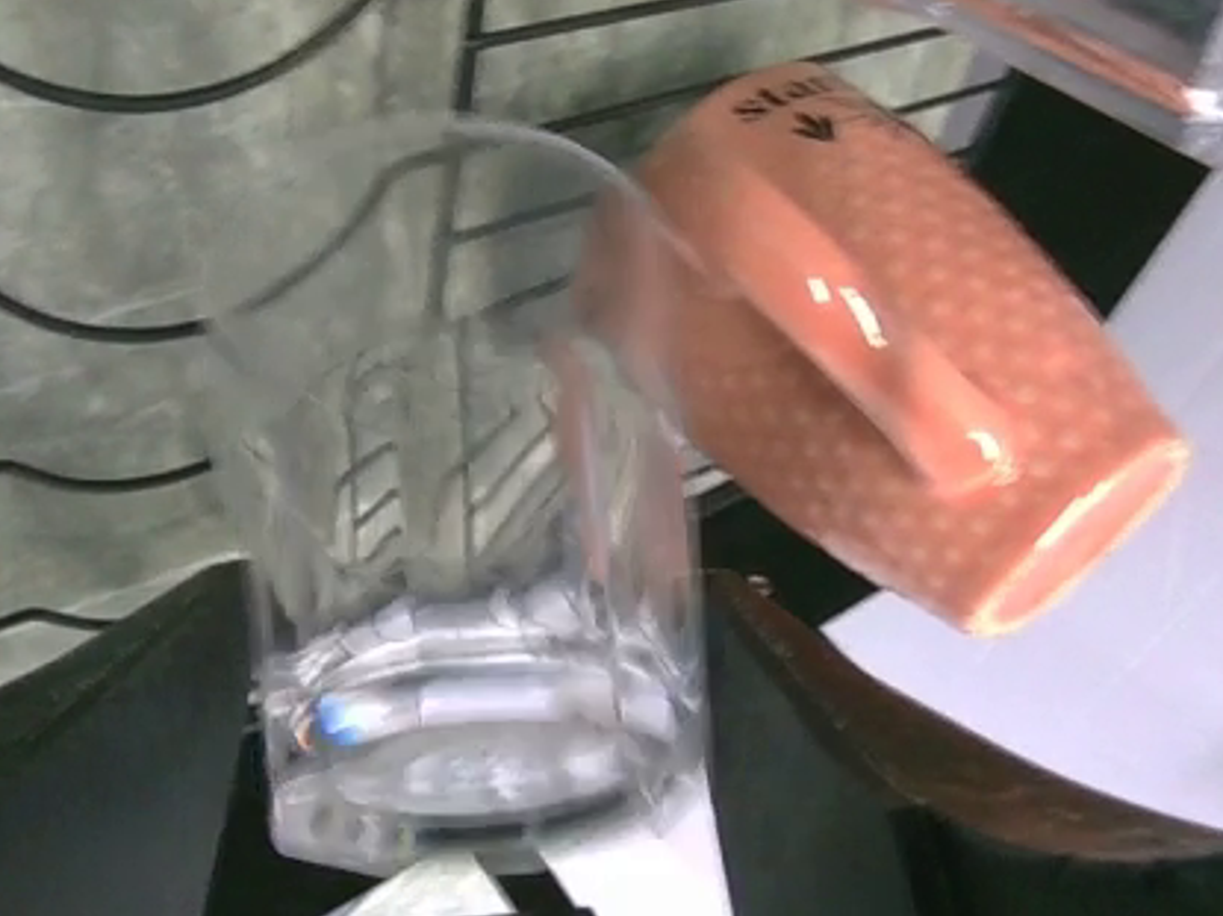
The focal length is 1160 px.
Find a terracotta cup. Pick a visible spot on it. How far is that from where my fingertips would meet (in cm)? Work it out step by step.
Where the fingertips would meet: pixel (466, 588), depth ≈ 14.9 cm
Terracotta cup: pixel (894, 375), depth ≈ 15.8 cm
Ahead = object depth - fingertip depth = 15.8 - 14.9 = 0.9 cm
Right of the fingertips ≈ 5.8 cm
Down from the fingertips ≈ -2.8 cm
Distance = √(ahead² + right² + down²) = √(0.9² + 5.8² + (-2.8)²) = 6.5 cm
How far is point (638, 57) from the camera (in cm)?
21.2
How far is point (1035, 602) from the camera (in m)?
0.185
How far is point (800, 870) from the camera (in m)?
0.089
